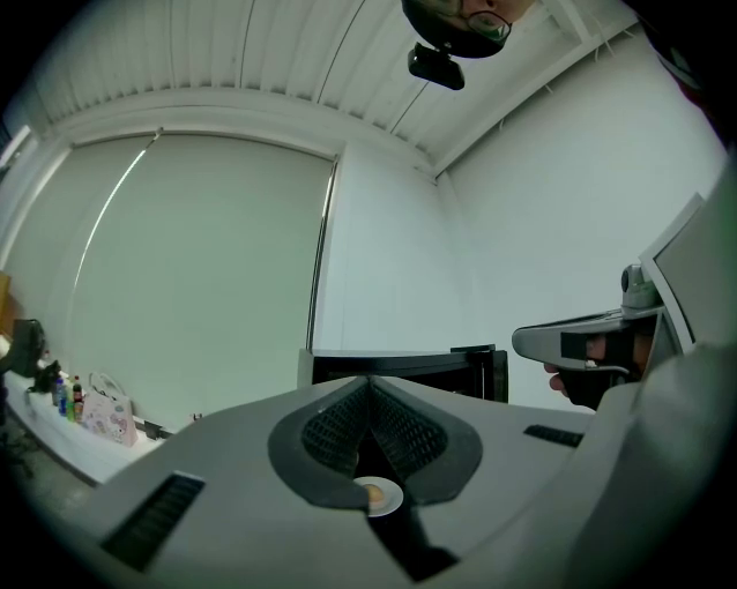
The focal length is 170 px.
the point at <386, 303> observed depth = 1021 millimeters.
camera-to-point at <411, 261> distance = 1193 millimeters.
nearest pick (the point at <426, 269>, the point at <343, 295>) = The point at <343, 295>.
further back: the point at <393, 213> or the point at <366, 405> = The point at <393, 213>.
